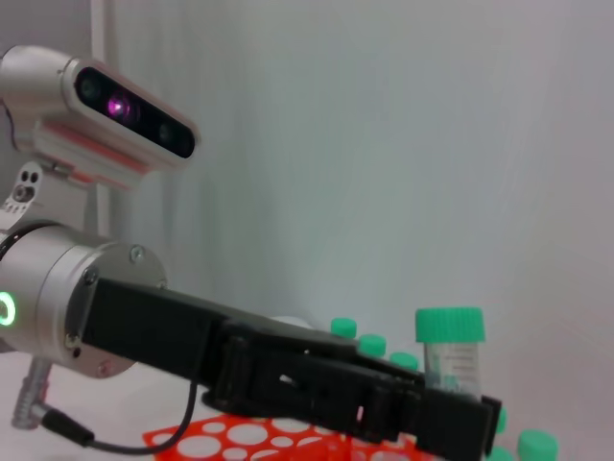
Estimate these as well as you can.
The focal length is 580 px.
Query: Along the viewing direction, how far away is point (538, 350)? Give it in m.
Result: 0.468m.
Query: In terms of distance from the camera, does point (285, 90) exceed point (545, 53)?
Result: Yep.
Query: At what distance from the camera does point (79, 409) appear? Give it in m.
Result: 0.519m.
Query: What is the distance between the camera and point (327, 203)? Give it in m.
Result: 0.699m.
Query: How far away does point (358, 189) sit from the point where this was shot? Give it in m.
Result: 0.648m.
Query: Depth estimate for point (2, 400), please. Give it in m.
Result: 0.516m.
